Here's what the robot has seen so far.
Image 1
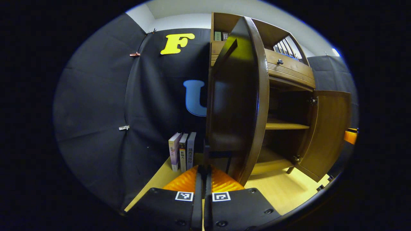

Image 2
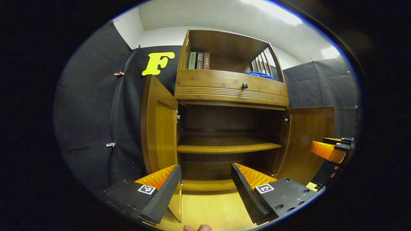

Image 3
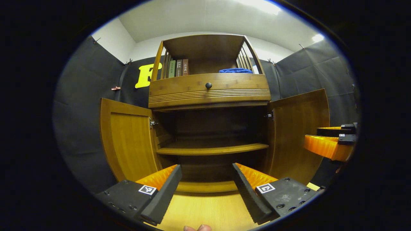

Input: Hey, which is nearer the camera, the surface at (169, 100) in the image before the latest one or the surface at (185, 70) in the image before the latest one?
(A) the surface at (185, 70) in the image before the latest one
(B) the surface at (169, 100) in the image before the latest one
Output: B
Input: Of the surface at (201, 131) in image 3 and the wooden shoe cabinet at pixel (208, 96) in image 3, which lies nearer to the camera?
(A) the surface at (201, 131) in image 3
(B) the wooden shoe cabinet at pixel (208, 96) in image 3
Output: B
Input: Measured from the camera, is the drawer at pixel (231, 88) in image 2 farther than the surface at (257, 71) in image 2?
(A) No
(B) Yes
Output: A
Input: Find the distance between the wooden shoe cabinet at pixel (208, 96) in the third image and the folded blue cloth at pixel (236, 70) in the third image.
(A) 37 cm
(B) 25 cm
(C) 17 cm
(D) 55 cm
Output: B
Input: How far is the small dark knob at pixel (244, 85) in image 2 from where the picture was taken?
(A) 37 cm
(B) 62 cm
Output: A
